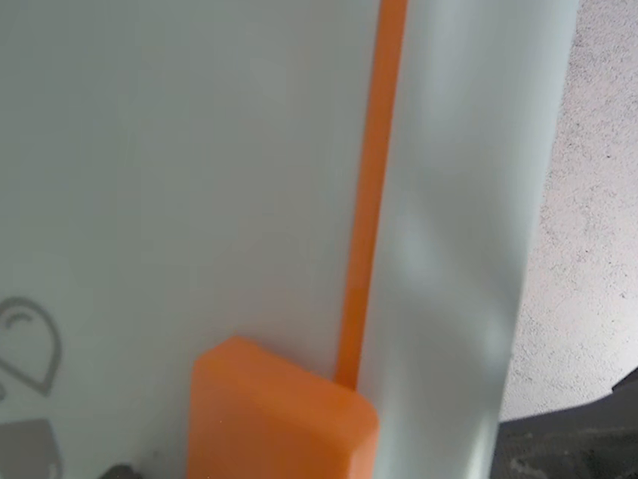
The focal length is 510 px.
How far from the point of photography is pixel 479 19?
0.07 m

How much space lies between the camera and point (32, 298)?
10.0cm

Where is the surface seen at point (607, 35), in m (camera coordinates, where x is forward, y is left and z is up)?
(0.603, -0.380, 0.250)

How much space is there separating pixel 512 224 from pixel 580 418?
0.08m

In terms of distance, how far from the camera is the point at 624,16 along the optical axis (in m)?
0.59

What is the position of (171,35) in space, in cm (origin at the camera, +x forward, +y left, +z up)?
(8.0, 2.3, 3.0)

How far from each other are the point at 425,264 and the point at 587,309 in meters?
0.72

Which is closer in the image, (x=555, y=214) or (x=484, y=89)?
(x=484, y=89)

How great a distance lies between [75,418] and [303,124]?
0.07 metres

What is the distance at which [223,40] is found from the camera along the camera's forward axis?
3.06 inches

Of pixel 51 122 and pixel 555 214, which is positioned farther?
pixel 555 214

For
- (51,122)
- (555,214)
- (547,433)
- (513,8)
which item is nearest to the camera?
(513,8)

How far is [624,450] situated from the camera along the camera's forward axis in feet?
0.43

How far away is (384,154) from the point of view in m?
0.07

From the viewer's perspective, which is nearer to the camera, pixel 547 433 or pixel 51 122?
pixel 51 122

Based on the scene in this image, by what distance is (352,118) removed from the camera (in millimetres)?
73

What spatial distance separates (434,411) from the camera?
0.09 metres

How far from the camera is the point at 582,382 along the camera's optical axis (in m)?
0.72

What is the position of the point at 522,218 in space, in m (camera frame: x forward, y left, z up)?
(0.079, -0.033, 0.003)

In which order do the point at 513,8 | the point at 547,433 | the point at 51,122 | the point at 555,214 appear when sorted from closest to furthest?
the point at 513,8 < the point at 51,122 < the point at 547,433 < the point at 555,214

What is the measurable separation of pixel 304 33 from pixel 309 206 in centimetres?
2.5

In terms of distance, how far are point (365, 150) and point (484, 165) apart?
19 millimetres

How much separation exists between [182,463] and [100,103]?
0.06 metres
